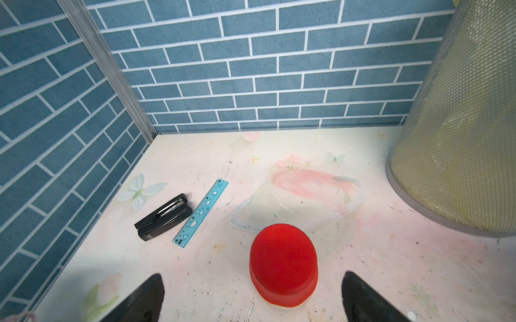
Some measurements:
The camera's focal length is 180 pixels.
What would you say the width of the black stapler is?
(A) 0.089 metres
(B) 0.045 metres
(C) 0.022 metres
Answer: B
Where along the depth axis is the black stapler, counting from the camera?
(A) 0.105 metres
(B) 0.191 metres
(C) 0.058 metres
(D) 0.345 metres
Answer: D
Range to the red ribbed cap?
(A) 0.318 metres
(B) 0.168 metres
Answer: B
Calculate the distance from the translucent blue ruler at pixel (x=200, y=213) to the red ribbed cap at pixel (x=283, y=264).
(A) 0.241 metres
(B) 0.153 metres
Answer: A
